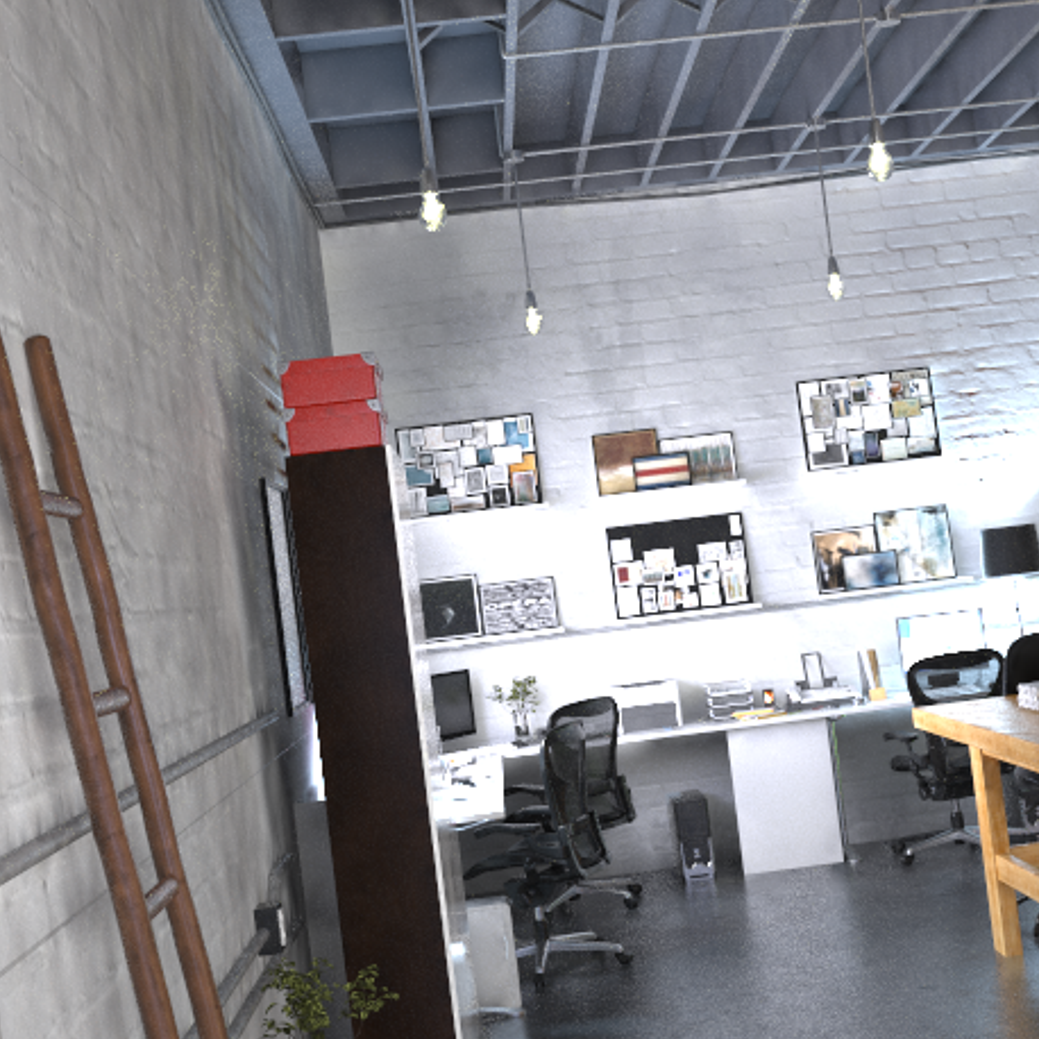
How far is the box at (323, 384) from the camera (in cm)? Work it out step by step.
Edges: (280, 385), (379, 374)
Actual span ~ 27.7 cm
Apparent span = sqrt((379 - 280)**2 + (385 - 374)**2) = 100 px
Focal length ~ 2010 px
Distance from the camera = focal length * actual span / apparent span = 2010 * 27.7 / 100 = 556.8 cm
